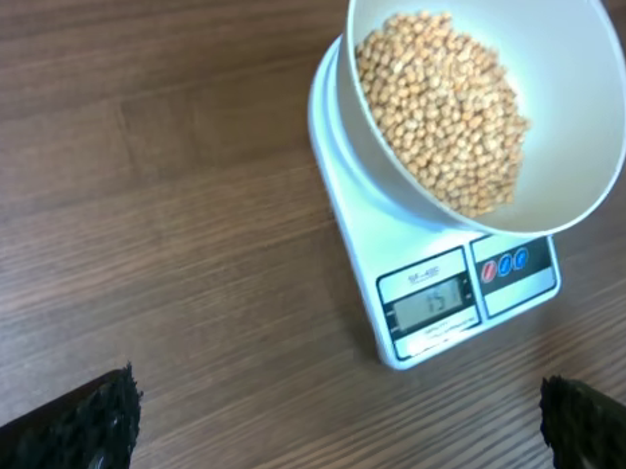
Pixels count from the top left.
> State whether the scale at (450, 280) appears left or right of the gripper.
right
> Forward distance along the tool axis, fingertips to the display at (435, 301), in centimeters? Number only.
16.3
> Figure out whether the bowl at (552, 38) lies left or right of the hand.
right
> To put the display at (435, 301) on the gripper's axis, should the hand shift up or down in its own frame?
down
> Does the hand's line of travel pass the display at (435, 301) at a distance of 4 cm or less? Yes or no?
No.
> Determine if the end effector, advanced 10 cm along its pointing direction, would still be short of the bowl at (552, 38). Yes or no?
Yes.
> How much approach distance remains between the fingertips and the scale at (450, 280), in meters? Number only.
0.172
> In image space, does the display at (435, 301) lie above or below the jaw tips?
Above.
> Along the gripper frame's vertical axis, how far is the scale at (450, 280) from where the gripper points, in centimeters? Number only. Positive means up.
-7.3
